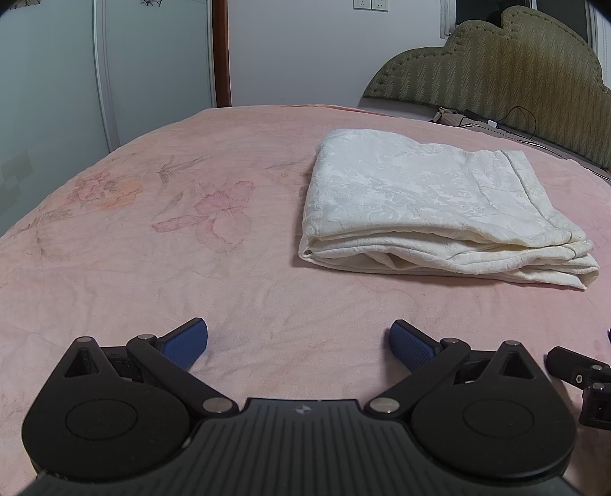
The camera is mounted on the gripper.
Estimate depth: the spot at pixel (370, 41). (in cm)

~114.4 centimeters.

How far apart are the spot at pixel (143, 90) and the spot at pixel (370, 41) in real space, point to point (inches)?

~44.6 inches.

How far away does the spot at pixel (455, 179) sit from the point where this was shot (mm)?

~248 millimeters.

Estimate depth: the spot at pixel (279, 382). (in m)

~0.126 meters.

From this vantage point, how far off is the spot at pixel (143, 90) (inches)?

~36.3 inches.

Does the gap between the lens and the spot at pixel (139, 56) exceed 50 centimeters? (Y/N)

Y.

